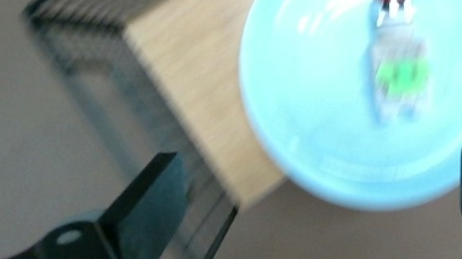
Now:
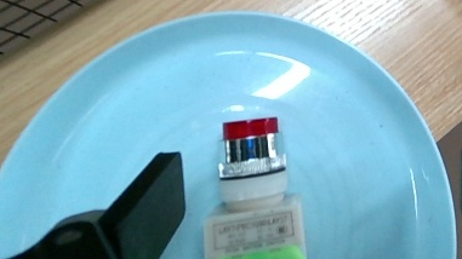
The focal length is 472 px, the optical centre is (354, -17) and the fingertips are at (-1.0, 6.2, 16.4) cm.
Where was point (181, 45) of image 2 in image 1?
out of view
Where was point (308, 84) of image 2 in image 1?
out of view
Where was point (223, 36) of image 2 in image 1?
out of view
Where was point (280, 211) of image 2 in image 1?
[415, 41]
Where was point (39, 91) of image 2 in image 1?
out of view
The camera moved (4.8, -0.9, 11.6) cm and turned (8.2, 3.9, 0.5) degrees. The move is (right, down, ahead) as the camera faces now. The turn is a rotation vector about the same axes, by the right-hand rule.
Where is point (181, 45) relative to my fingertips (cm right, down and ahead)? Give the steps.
Match in image 1: out of view, so can't triangulate
Depth ≈ 21.2 cm
Right of the camera = (x − centre x) × depth ÷ focal length = (181 − 354) × 21.2 ÷ 472 = -7.8 cm
Down from the camera = (y − centre y) × depth ÷ focal length = (45 − (-17)) × 21.2 ÷ 472 = 2.8 cm
Offset = (right, down, depth) − fingertips = (-7.8, 2.8, 21.2) − (-1.0, 6.2, 16.4) = (-6.8, -3.4, 4.8) cm
Between the fingers? no
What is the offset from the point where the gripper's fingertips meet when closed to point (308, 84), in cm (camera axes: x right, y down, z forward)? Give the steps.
Match in image 1: out of view, so can't triangulate
Depth ≈ 22.2 cm
Right of the camera = (x − centre x) × depth ÷ focal length = (308 − 354) × 22.2 ÷ 472 = -2.2 cm
Down from the camera = (y − centre y) × depth ÷ focal length = (84 − (-17)) × 22.2 ÷ 472 = 4.8 cm
Offset = (right, down, depth) − fingertips = (-2.2, 4.8, 22.2) − (-1.0, 6.2, 16.4) = (-1.2, -1.4, 5.8) cm
Between the fingers? no
